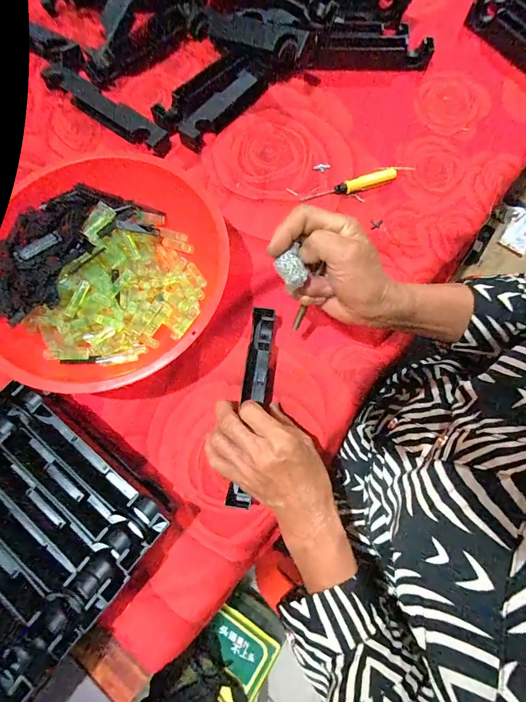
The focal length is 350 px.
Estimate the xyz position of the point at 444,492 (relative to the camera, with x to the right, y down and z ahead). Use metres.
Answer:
(0.114, 0.089, 0.223)

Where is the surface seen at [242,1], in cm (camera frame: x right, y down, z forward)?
(-2.8, -48.6, 49.4)

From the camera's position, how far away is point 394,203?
0.453m

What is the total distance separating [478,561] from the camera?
18.6 centimetres

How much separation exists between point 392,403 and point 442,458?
0.479 ft

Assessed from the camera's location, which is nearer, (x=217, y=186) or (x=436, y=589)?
(x=436, y=589)

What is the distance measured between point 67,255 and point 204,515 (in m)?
0.299

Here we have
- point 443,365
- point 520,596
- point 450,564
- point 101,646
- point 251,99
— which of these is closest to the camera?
point 520,596

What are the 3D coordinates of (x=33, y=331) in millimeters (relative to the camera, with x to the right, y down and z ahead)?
(-231, -19, 358)

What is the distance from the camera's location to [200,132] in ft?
1.522

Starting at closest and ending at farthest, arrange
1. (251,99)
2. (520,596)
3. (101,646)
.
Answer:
(520,596), (101,646), (251,99)

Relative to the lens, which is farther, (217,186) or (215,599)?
(217,186)

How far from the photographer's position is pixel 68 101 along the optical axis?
1.531 feet

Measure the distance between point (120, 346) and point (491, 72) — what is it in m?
0.641

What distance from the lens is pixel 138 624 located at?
1.051 ft

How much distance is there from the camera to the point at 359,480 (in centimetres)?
37.9

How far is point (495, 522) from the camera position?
185mm

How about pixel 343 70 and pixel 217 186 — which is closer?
pixel 217 186

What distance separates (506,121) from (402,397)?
0.422 meters

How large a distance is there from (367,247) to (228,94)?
34.7cm

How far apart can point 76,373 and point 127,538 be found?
0.164m

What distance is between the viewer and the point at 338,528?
0.297 meters

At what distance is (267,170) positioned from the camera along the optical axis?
453mm
